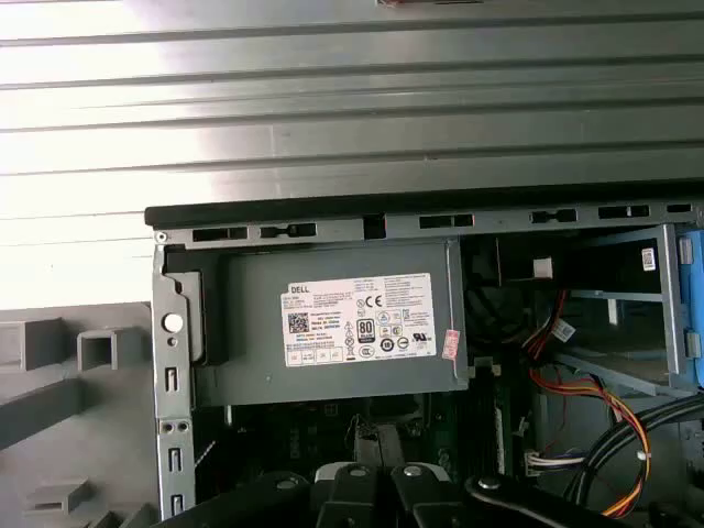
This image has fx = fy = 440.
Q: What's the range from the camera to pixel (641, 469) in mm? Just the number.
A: 286
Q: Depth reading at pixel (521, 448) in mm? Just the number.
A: 342
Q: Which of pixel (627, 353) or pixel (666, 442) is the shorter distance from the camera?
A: pixel (627, 353)
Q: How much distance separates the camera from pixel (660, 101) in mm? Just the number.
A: 393
